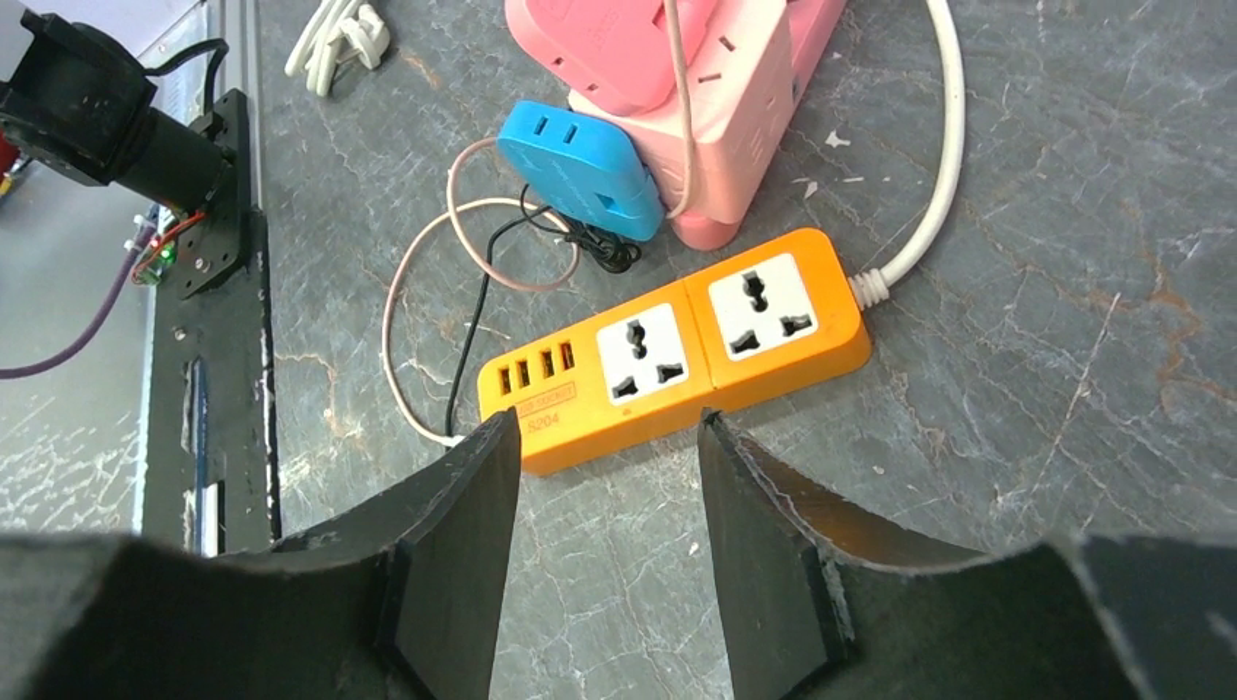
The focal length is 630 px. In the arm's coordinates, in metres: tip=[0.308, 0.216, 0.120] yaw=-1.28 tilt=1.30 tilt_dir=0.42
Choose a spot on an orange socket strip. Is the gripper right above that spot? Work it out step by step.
Orange socket strip: at (749, 331)
Spot straight below the gripper: (732, 493)
Error right in the image ≈ 0.018 m
Error up in the image ≈ 0.053 m
Image right, in the arm's axes = (cos(yaw), sin(yaw)) = (cos(-1.28), sin(-1.28)) = (0.287, -0.958)
Image up, in the arm's axes = (-sin(yaw), cos(yaw)) = (0.958, 0.287)
Move = error right × image right + error up × image up = 0.018 × (0.287, -0.958) + 0.053 × (0.958, 0.287) = (0.056, -0.002) m
New position = tip + move = (0.308, 0.216) + (0.056, -0.002) = (0.364, 0.214) m
Length of the move = √(0.056² + (-0.002)²) = 0.056 m
Lined up (within 0.02 m)? 0.056 ≥ 0.02, so no
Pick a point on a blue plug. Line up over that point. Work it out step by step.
Blue plug: at (569, 152)
Spot straight below the gripper: (732, 493)
Error right in the image ≈ -0.025 m
Error up in the image ≈ 0.104 m
Image right, in the arm's axes = (cos(yaw), sin(yaw)) = (cos(-1.28), sin(-1.28)) = (0.287, -0.958)
Image up, in the arm's axes = (-sin(yaw), cos(yaw)) = (0.958, 0.287)
Move = error right × image right + error up × image up = -0.025 × (0.287, -0.958) + 0.104 × (0.958, 0.287) = (0.092, 0.054) m
New position = tip + move = (0.308, 0.216) + (0.092, 0.054) = (0.400, 0.270) m
Length of the move = √(0.092² + 0.054²) = 0.107 m
Already lined up (within 0.02 m)? 0.107 ≥ 0.02, so no
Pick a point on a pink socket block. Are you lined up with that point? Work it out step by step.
Pink socket block: at (598, 43)
Spot straight below the gripper: (732, 493)
Error right in the image ≈ 0.000 m
Error up in the image ≈ 0.113 m
Image right, in the arm's axes = (cos(yaw), sin(yaw)) = (cos(-1.28), sin(-1.28)) = (0.287, -0.958)
Image up, in the arm's axes = (-sin(yaw), cos(yaw)) = (0.958, 0.287)
Move = error right × image right + error up × image up = 0.000 × (0.287, -0.958) + 0.113 × (0.958, 0.287) = (0.108, 0.032) m
New position = tip + move = (0.308, 0.216) + (0.108, 0.032) = (0.416, 0.248) m
Length of the move = √(0.108² + 0.032²) = 0.113 m
Lined up (within 0.02 m)? 0.113 ≥ 0.02, so no
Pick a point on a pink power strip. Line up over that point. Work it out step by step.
Pink power strip: at (766, 37)
Spot straight below the gripper: (732, 493)
Error right in the image ≈ 0.044 m
Error up in the image ≈ 0.129 m
Image right, in the arm's axes = (cos(yaw), sin(yaw)) = (cos(-1.28), sin(-1.28)) = (0.287, -0.958)
Image up, in the arm's axes = (-sin(yaw), cos(yaw)) = (0.958, 0.287)
Move = error right × image right + error up × image up = 0.044 × (0.287, -0.958) + 0.129 × (0.958, 0.287) = (0.136, -0.005) m
New position = tip + move = (0.308, 0.216) + (0.136, -0.005) = (0.444, 0.211) m
Length of the move = √(0.136² + (-0.005)²) = 0.136 m
Already lined up (within 0.02 m)? 0.136 ≥ 0.02, so no
